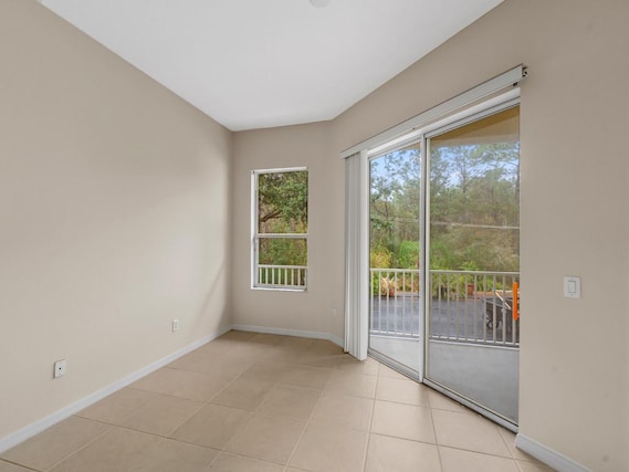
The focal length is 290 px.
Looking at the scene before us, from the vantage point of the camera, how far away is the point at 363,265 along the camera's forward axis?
309cm

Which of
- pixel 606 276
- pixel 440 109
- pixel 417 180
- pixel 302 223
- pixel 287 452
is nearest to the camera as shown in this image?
pixel 606 276

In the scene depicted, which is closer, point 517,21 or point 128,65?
point 517,21

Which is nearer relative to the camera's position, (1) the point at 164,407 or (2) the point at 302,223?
(1) the point at 164,407

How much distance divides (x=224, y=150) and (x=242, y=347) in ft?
8.42

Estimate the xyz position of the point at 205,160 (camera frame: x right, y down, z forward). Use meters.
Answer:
(-1.34, -0.92, 3.53)

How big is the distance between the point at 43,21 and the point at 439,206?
10.2 ft

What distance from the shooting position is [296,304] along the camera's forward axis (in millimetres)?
3836

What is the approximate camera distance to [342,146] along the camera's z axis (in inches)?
135

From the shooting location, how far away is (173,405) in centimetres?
222

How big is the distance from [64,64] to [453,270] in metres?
3.27

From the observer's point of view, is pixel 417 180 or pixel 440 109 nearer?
pixel 440 109

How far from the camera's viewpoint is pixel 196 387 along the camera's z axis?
8.20ft

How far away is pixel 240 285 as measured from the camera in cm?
407

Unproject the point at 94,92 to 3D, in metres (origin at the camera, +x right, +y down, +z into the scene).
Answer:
(-1.69, -1.11, 2.23)

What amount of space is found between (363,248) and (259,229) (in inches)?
67.0

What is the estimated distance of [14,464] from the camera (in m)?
1.61

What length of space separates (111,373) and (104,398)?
0.18 meters

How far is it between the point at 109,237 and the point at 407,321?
3146 millimetres

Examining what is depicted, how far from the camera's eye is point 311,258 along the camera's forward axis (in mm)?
3793

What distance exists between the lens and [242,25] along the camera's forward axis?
203 centimetres

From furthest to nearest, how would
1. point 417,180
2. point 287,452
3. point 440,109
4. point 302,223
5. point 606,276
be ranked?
point 302,223, point 417,180, point 440,109, point 287,452, point 606,276

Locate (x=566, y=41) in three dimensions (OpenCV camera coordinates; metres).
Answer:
(1.34, -1.04, 1.51)
